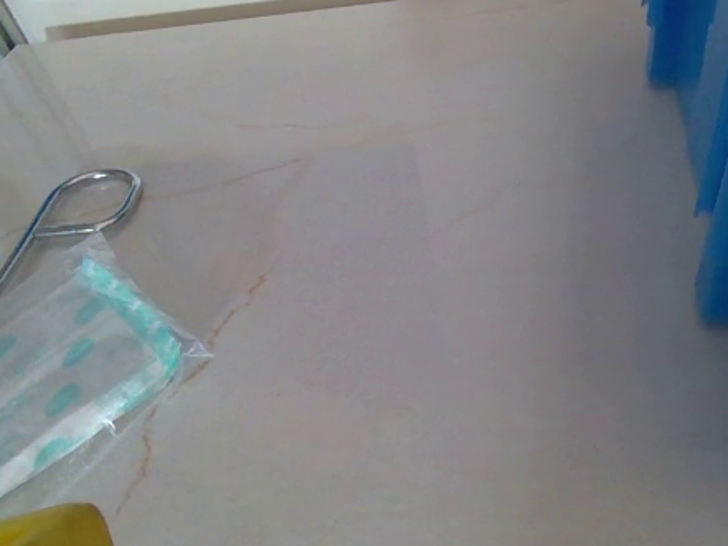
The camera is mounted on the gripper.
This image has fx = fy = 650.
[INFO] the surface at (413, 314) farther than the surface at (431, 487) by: 4.4 centimetres
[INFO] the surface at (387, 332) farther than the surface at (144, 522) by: 3.1 centimetres
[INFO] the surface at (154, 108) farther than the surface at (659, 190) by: 11.2 centimetres
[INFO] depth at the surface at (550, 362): 19.0 centimetres
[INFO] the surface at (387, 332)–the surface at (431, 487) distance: 5.6 centimetres
